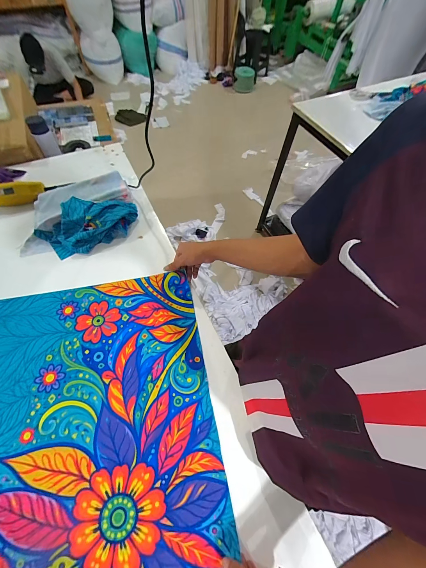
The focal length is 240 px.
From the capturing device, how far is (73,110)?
120.5cm

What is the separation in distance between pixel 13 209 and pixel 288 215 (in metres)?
1.379

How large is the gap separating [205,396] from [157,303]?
0.829 ft

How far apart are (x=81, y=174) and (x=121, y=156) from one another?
0.163 m

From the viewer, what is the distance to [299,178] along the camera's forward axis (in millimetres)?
1420

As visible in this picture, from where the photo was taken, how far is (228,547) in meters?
0.413

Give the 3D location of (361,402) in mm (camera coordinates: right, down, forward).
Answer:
(136, 108, 222)

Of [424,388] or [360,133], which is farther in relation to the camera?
[360,133]

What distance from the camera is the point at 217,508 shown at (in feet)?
1.434

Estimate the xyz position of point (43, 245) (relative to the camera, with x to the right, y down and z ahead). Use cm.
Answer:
(-48.5, -10.9, 69.1)

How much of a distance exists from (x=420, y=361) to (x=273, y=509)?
45.0 centimetres

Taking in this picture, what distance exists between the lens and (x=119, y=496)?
17.13 inches

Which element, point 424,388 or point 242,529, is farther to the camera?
point 242,529

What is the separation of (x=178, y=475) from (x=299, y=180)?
147.9cm

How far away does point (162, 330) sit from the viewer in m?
0.593

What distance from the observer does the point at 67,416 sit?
49.2 centimetres

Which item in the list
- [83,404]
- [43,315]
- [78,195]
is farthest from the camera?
[78,195]

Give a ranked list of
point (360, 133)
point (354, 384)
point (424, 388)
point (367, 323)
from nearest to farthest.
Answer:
point (424, 388) < point (367, 323) < point (354, 384) < point (360, 133)

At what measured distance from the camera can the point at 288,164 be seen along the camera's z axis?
80.96 inches

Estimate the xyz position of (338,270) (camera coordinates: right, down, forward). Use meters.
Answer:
(0.118, -0.013, 0.228)

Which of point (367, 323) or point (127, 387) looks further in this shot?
point (127, 387)

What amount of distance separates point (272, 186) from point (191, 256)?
1121 millimetres

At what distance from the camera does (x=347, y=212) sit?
0.764 feet
